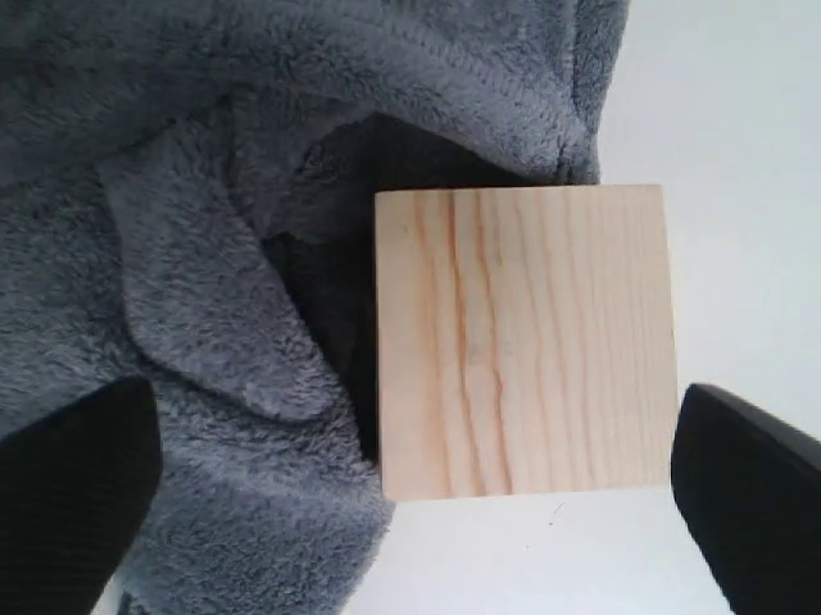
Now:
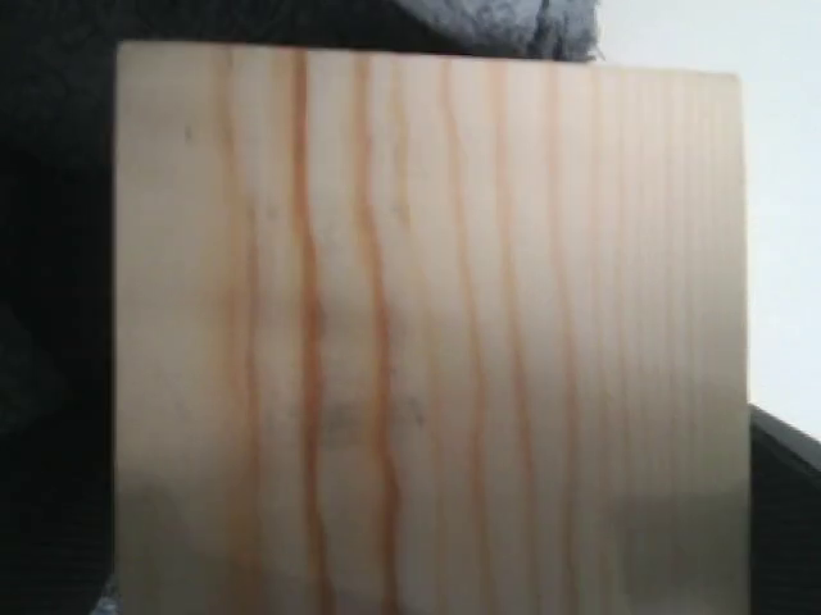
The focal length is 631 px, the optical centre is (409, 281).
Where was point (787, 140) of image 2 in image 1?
[739, 209]
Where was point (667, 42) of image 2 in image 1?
[650, 151]
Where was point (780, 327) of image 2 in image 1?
[745, 335]
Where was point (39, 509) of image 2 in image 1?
on the gripper
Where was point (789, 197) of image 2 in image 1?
[744, 247]
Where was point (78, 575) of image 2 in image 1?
on the gripper
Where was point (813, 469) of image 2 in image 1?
on the gripper
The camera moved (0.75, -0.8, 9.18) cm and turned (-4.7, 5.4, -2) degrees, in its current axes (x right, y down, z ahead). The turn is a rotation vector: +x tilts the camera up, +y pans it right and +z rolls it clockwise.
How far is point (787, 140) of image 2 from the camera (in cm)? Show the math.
Match in image 1: (739, 209)
Lens distortion: small
With the camera's turn undone = (739, 209) rotated by (4.7, -5.4, 2) degrees = (673, 170)
Shift in x = 673 - 787 = -114 px
Pixels from centre = 673 - 409 = 264 px
Depth = (focal length * move right - pixels from centre * move ahead) / shift = (631 * 0.75 - 264 * 9.18) / (-114) = (473.25 - 2423.52) / (-114) = -1950.27 / (-114) = 17.1 cm
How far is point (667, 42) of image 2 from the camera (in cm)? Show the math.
Match in image 1: (650, 151)
Lens distortion: small
With the camera's turn undone = (650, 151) rotated by (4.7, -5.4, 2) degrees = (593, 108)
Shift in x = 593 - 667 = -74 px
Pixels from centre = 593 - 409 = 184 px
Depth = (focal length * move right - pixels from centre * move ahead) / shift = (631 * 0.75 - 184 * 9.18) / (-74) = (473.25 - 1689.12) / (-74) = -1215.87 / (-74) = 16.4 cm
